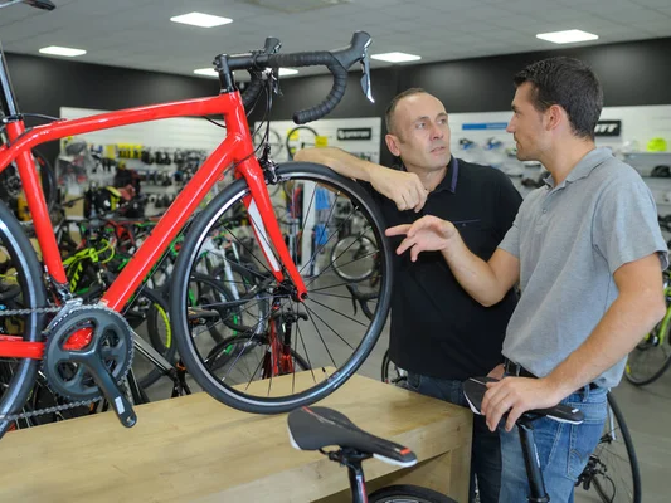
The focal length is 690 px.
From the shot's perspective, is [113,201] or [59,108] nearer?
[113,201]

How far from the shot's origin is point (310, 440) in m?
1.18

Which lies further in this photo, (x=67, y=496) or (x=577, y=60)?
(x=577, y=60)

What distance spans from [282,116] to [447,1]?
766 centimetres

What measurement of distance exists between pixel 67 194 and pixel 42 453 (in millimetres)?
10857

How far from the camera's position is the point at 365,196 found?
6.21 ft

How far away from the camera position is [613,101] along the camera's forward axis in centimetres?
919

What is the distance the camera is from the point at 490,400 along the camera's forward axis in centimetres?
161

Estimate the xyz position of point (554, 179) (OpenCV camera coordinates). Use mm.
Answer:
(597, -197, 1882)

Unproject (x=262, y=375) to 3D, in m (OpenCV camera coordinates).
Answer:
(-0.33, 0.56, 3.13)

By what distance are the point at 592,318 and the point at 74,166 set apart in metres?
11.3

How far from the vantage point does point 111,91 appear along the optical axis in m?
13.2

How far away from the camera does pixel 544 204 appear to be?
1.85 metres

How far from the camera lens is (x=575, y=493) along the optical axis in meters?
3.38

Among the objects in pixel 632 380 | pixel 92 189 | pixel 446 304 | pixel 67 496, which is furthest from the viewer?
pixel 92 189

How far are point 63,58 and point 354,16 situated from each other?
22.3 ft

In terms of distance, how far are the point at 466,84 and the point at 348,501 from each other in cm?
962

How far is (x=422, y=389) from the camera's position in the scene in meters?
2.40

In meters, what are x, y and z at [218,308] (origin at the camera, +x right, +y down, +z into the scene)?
(-0.58, 0.28, 3.42)

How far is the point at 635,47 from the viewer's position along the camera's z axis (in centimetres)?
900

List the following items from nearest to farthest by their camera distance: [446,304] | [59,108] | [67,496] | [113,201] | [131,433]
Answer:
[67,496] → [131,433] → [446,304] → [113,201] → [59,108]

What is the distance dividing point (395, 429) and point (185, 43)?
31.3ft

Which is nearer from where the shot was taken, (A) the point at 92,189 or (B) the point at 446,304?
(B) the point at 446,304
